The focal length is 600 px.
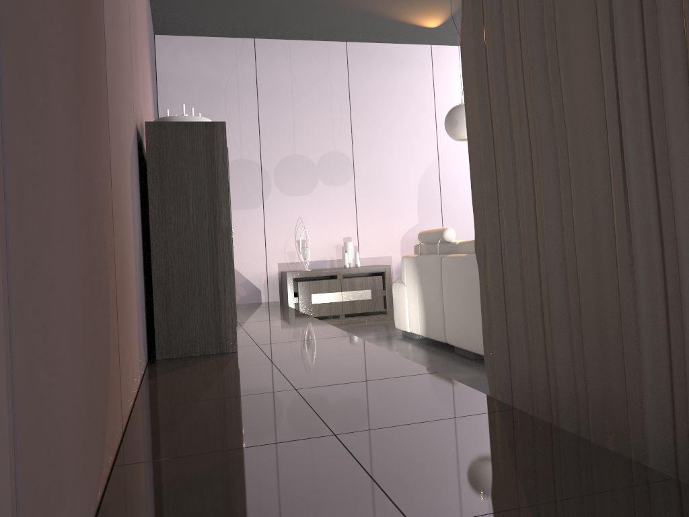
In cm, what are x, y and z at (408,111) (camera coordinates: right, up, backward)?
(71, 131, -665)

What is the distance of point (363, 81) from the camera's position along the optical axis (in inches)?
257

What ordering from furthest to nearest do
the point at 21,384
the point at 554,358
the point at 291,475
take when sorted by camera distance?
the point at 554,358, the point at 291,475, the point at 21,384

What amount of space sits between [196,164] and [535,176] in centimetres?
162

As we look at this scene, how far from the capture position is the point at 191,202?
2.73m

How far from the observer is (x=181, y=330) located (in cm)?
270

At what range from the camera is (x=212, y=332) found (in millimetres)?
2732

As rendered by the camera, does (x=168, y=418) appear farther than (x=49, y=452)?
Yes

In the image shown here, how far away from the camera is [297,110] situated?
20.7ft

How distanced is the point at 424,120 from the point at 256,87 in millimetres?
1898

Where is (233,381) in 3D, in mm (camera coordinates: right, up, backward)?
(-392, -540, -2112)

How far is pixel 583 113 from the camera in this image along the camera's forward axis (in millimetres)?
1498

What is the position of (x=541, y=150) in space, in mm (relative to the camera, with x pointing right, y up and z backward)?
(545, 217, -1649)

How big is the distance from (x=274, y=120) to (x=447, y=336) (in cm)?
325

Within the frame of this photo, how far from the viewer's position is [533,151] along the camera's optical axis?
5.55 feet

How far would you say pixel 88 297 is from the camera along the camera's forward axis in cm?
112

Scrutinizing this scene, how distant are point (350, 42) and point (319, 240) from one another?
7.22ft

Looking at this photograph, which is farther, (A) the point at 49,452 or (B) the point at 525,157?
(B) the point at 525,157

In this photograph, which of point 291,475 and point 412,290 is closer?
point 291,475

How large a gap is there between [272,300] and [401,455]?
4.97 meters

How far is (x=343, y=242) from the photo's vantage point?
251 inches

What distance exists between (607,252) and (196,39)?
549 cm

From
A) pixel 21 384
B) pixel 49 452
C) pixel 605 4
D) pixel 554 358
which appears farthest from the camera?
pixel 554 358
